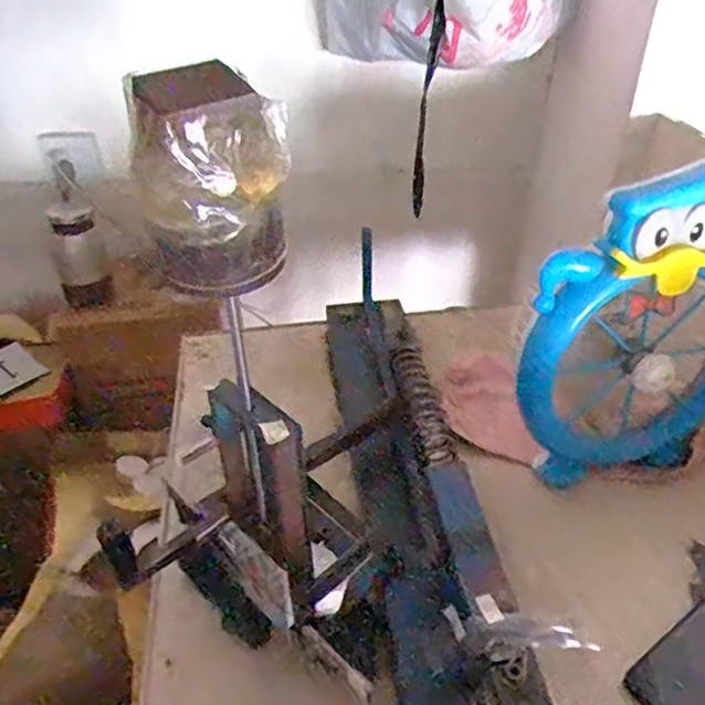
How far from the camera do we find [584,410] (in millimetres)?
643

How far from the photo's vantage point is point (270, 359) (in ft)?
2.689

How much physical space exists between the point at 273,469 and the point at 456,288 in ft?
2.964

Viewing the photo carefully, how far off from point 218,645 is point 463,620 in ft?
0.799

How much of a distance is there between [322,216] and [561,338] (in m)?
0.565

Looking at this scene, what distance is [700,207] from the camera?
1.786ft

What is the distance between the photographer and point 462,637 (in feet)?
1.285

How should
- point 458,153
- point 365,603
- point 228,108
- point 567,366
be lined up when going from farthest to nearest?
point 458,153
point 567,366
point 365,603
point 228,108

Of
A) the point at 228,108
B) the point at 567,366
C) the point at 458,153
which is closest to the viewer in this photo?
the point at 228,108

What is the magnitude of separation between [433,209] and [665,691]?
0.816 m

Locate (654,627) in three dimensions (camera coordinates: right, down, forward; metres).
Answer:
(0.251, 0.228, 0.551)

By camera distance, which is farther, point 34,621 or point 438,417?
point 34,621

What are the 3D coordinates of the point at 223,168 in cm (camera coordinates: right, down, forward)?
(-5.0, -7.1, 25.7)

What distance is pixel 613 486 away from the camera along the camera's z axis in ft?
2.203

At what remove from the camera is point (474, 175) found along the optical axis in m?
1.119

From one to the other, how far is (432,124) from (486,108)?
0.095 metres

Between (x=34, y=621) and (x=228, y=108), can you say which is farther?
(x=34, y=621)

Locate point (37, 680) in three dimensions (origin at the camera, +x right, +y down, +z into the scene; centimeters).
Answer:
(-28.3, 29.4, 59.7)

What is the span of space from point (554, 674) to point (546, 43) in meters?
0.828

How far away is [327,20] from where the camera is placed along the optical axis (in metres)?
0.935

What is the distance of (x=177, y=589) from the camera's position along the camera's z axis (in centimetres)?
58.0

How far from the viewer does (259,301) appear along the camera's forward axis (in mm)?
1163

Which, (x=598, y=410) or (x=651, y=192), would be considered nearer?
(x=651, y=192)
